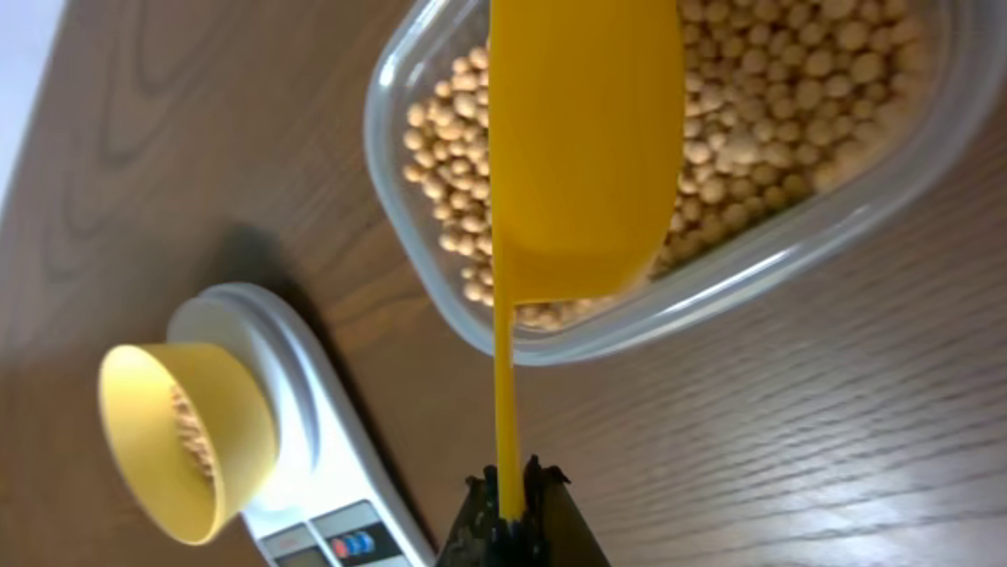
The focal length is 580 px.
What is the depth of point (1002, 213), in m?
0.165
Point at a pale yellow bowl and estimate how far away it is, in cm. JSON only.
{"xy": [190, 504], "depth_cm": 35.1}
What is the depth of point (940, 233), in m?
0.174
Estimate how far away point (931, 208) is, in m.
0.174
